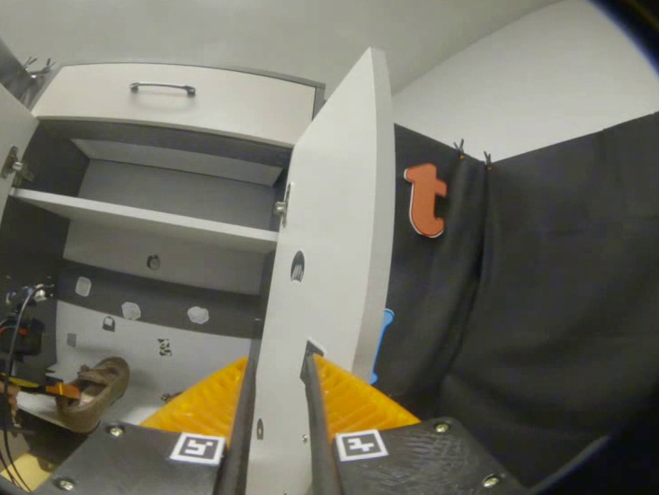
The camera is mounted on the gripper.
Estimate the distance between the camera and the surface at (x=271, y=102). 409mm.
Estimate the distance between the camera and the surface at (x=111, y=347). 505mm.
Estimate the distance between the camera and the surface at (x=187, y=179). 611mm.
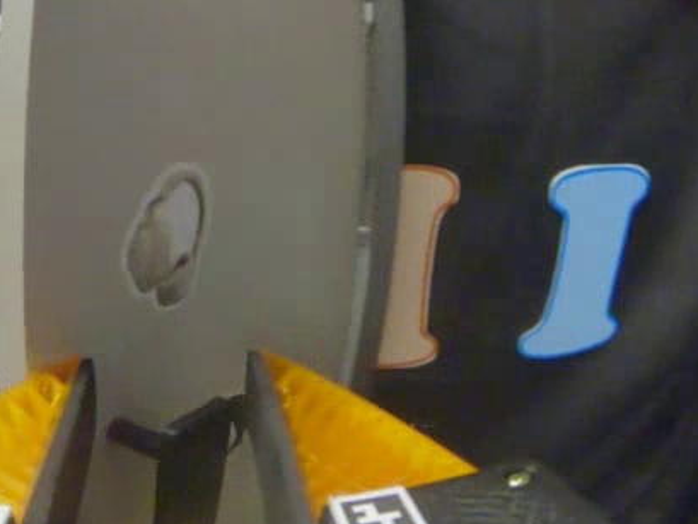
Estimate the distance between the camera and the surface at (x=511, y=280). 710mm.
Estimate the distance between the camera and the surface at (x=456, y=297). 716mm.
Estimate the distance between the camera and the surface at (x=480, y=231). 684mm.
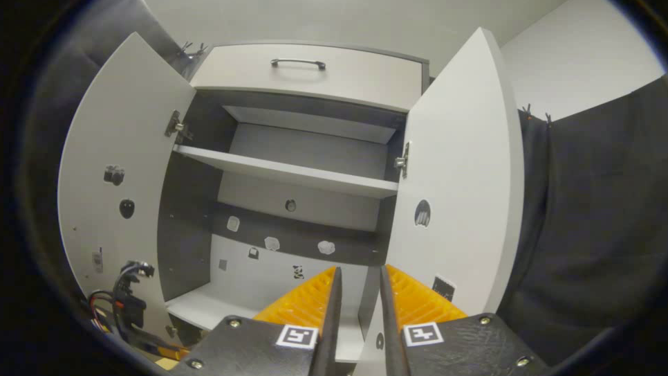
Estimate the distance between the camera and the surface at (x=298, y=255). 627mm.
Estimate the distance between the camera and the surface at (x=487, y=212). 125mm.
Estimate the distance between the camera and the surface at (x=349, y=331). 519mm.
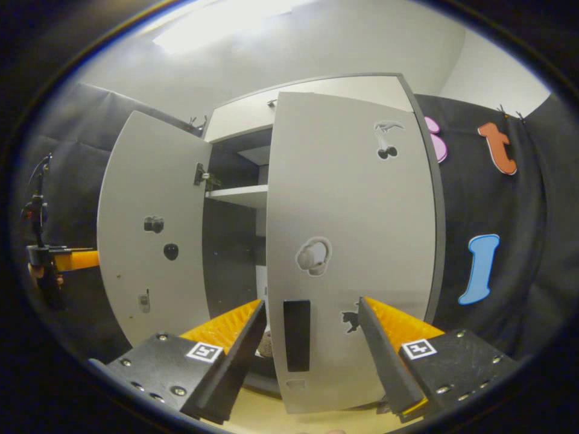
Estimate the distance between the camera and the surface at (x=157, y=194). 323mm.
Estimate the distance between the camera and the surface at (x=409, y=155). 240mm.
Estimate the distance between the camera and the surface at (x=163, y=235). 335mm.
